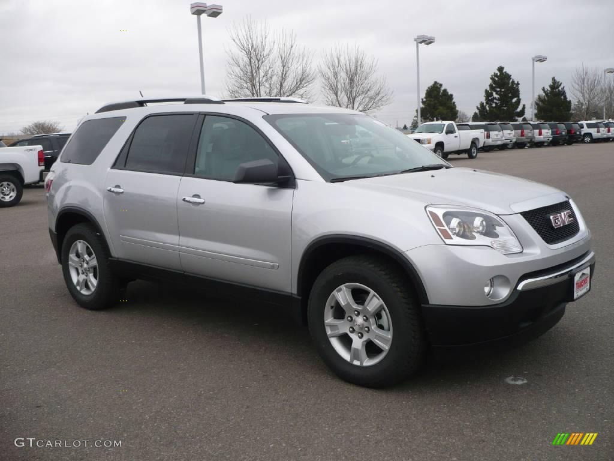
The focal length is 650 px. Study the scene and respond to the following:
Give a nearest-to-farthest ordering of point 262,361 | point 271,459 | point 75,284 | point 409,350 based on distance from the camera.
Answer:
point 271,459 < point 409,350 < point 262,361 < point 75,284

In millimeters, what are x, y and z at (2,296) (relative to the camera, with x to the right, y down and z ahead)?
(-3004, 654, 6422)

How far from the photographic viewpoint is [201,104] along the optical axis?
5.12 meters

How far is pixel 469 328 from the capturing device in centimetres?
356

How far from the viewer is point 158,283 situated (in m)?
5.29

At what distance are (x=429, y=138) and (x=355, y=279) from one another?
26.8 m

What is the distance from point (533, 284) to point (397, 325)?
0.79 m

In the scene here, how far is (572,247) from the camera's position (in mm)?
3975

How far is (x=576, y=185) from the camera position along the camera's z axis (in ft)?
52.1

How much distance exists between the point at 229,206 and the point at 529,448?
2418 mm

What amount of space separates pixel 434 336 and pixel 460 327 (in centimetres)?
16

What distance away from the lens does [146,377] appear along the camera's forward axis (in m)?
4.20

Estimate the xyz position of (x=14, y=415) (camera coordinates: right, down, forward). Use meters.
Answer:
(-1.66, 1.05, 3.70)

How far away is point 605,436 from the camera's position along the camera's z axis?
10.6 feet

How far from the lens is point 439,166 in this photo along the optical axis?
496 centimetres

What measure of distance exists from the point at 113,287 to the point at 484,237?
340 cm

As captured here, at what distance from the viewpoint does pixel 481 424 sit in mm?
3422

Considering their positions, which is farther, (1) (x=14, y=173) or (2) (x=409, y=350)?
(1) (x=14, y=173)

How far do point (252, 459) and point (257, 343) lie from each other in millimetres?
1720

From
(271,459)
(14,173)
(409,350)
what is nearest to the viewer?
(271,459)

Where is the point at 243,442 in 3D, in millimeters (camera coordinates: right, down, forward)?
(-325, 1077, 3314)

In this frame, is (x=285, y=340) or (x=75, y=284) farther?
(x=75, y=284)
